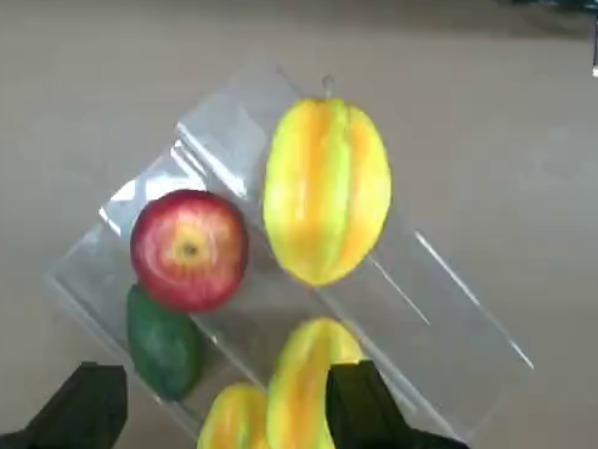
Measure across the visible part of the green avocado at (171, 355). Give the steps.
Actual size: about 8.0 cm
Edge pixels: (126, 310), (198, 381)
Size in pixels = sqrt((198 - 126)^2 + (381 - 310)^2) = 101 px
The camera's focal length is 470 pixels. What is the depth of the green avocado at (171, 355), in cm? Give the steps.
Distance = focal length * actual size / size in pixels = 470 * 8.0 / 101 = 37.2 cm
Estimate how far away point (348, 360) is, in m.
0.31
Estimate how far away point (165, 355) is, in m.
0.36
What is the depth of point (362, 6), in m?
0.45
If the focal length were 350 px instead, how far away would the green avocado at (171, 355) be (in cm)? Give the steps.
Distance = focal length * actual size / size in pixels = 350 * 8.0 / 101 = 27.7 cm
